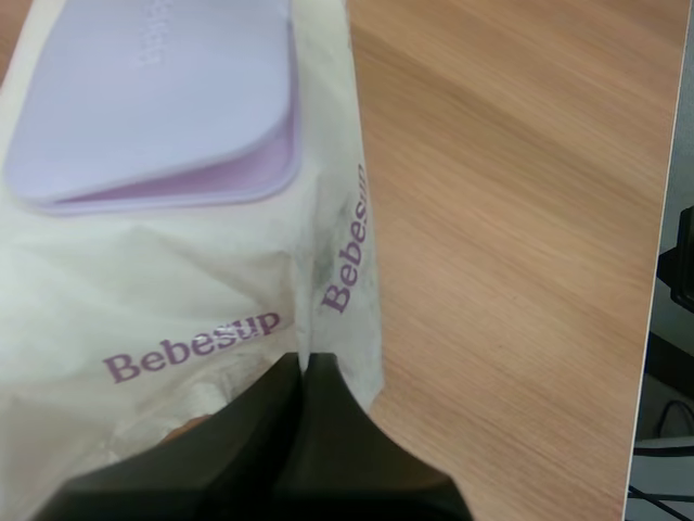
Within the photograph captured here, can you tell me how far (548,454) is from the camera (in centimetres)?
18.3

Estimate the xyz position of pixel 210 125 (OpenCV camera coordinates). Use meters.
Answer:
(-0.039, -0.036, 0.114)

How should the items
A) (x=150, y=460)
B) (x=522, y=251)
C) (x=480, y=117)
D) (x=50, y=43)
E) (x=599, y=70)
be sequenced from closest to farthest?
(x=150, y=460) → (x=50, y=43) → (x=522, y=251) → (x=480, y=117) → (x=599, y=70)

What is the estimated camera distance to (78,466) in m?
0.120

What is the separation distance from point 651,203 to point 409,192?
170 millimetres

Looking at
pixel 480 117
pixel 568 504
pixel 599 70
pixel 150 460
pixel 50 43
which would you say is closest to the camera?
pixel 150 460

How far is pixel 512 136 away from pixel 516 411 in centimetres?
17.1

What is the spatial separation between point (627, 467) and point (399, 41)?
0.906ft

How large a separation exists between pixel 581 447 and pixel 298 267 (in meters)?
0.161

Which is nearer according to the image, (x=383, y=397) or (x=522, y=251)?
(x=383, y=397)

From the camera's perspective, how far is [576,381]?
20.3 centimetres

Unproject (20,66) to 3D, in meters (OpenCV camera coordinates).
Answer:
(-0.102, -0.059, 0.127)

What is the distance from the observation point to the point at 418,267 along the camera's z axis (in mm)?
210

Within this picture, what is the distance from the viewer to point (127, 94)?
11.7 centimetres

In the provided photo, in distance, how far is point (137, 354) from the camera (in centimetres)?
11.3

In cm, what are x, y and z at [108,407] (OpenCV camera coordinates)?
(-7.0, 4.2, 11.9)

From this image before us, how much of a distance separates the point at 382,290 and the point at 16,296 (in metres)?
0.136

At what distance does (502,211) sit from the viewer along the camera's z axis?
239mm

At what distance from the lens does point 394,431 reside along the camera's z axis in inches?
6.77

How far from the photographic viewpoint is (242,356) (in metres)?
0.129

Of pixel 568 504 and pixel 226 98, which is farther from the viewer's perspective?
pixel 568 504

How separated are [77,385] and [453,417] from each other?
0.459 ft

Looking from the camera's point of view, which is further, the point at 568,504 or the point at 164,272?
the point at 568,504
